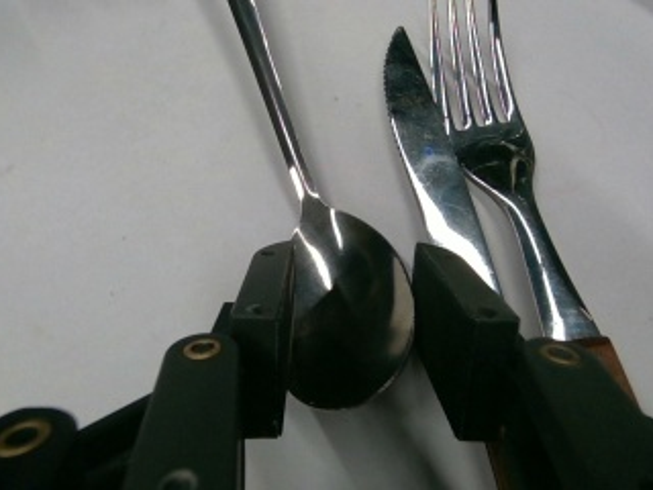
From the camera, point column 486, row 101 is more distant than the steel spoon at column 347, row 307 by 0.049 m.
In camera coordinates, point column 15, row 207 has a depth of 0.131 m.
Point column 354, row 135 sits 0.135 m from the camera.
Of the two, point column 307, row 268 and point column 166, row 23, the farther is point column 166, row 23.
